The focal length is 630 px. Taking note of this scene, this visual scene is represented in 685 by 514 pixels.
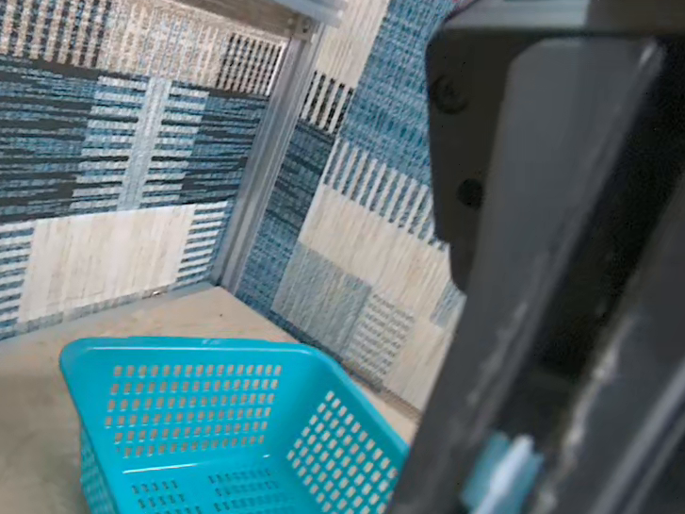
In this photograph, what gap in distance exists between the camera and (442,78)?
12.5 cm

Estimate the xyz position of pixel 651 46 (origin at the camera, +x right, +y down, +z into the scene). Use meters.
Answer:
(0.044, -0.028, 0.098)

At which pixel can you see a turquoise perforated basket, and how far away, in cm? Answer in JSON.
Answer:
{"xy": [233, 474], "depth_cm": 56.0}

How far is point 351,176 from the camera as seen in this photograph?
0.86 metres

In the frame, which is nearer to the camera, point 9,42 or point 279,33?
point 9,42

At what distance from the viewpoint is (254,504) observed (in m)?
0.54

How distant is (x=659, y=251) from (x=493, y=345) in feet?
0.07

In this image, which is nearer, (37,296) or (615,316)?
(615,316)

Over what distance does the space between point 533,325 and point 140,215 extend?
2.327ft

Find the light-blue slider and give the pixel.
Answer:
[501,470]

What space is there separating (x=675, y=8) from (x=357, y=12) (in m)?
0.76

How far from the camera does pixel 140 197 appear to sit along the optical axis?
72.3 cm

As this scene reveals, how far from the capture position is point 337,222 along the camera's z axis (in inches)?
34.53

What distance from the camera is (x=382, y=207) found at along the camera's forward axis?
0.85m

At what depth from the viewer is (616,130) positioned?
0.09m

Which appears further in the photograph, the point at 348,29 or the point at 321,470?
the point at 348,29

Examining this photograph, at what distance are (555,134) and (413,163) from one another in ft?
2.41

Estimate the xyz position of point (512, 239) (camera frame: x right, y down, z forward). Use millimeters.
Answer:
(22, -2, 87)

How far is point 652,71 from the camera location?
96 millimetres
